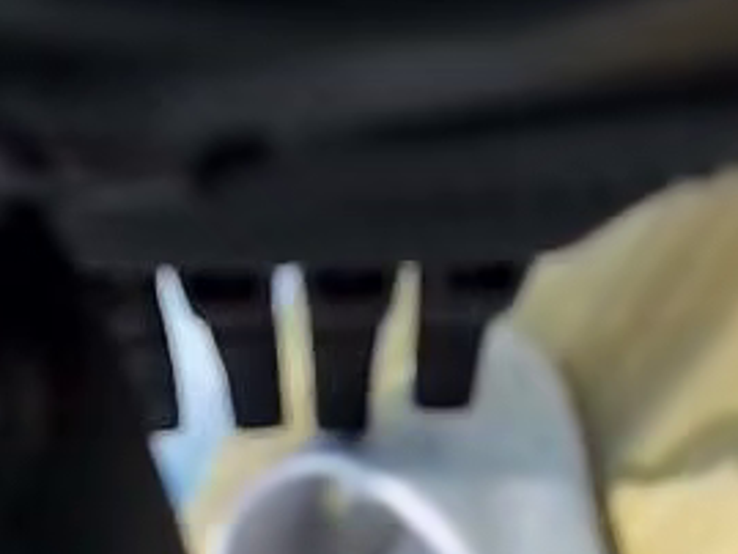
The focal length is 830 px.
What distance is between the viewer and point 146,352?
0.12 metres

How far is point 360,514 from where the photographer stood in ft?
0.64

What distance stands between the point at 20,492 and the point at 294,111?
32 mm

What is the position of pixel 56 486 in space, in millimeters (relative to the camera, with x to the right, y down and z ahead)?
(-23, 15, 58)

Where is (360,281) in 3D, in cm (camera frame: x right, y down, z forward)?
(-0.1, 0.1, 12.2)

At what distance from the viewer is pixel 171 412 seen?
0.442 ft

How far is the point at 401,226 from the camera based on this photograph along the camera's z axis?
0.220 ft

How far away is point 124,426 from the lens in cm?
6.6

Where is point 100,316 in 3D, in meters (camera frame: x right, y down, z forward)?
(-0.022, 0.003, 0.068)

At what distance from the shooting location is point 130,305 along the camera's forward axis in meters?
0.12

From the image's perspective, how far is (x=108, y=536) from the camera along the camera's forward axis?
62 millimetres

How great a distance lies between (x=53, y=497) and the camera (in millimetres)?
58

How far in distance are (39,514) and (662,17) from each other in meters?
0.05

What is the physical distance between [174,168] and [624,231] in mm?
220

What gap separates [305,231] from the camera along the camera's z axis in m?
0.07

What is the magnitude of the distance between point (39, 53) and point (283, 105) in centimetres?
1.4

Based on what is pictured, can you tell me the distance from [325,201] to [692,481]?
149mm
